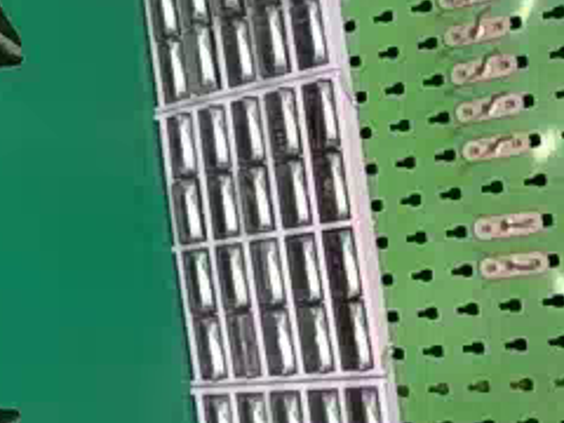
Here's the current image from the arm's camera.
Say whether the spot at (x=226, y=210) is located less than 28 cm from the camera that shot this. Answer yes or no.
No
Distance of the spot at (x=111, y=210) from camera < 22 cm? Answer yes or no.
No
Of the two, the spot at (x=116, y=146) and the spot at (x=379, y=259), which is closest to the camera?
The spot at (x=116, y=146)
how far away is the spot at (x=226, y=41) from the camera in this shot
~58.4 cm
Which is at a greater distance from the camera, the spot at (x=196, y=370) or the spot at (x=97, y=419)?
The spot at (x=196, y=370)
